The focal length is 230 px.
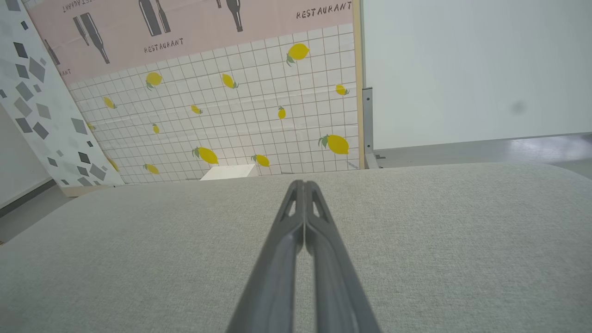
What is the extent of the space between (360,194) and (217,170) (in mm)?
818

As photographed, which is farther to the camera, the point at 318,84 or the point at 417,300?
the point at 318,84

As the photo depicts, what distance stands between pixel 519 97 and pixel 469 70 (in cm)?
24.3

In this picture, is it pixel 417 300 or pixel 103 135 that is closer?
pixel 417 300

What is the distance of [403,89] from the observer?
943 mm

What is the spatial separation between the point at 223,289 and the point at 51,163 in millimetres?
1678

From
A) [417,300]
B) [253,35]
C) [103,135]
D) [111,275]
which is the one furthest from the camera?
[103,135]

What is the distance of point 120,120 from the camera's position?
3.355 feet

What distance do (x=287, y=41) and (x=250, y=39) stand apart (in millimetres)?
131

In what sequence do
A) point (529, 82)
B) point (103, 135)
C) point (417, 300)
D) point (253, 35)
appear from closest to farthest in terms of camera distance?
point (417, 300), point (253, 35), point (529, 82), point (103, 135)

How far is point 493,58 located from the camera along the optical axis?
84.0 centimetres

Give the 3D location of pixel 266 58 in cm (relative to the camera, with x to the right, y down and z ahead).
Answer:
(-10.8, -37.5, 80.2)

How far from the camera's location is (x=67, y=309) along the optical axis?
0.249 meters

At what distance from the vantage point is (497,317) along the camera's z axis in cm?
17.8

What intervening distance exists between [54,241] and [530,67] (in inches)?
58.06

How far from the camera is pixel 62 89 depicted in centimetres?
98.3

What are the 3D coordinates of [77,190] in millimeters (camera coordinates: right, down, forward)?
(-1326, 154, 1331)

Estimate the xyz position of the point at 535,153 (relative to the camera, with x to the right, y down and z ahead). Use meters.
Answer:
(1.027, -0.049, 0.951)

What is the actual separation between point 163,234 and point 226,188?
13.9 centimetres

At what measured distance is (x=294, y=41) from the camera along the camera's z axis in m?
0.762

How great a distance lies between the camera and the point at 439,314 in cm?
18.7

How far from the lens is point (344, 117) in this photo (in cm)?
85.4

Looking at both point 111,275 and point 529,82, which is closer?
point 111,275
